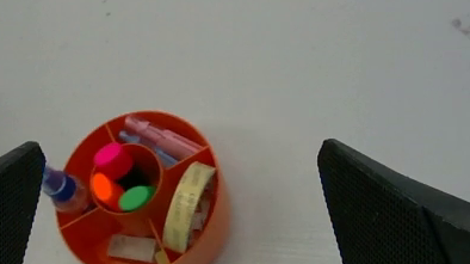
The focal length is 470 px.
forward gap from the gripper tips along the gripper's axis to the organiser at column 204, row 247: 6 cm
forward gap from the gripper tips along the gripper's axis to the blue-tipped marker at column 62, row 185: 10 cm
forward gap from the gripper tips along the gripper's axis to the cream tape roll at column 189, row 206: 7 cm
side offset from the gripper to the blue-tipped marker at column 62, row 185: left by 10 cm
